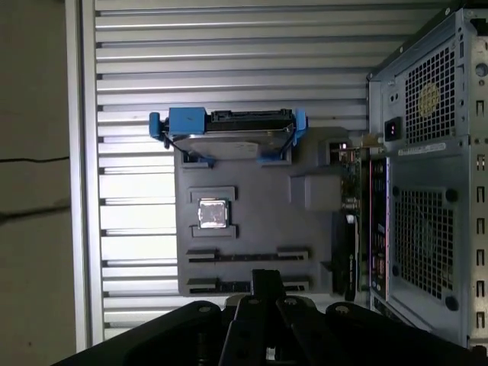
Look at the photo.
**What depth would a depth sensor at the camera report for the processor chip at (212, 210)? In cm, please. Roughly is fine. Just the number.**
36

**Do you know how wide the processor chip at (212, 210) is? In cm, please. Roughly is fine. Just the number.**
3

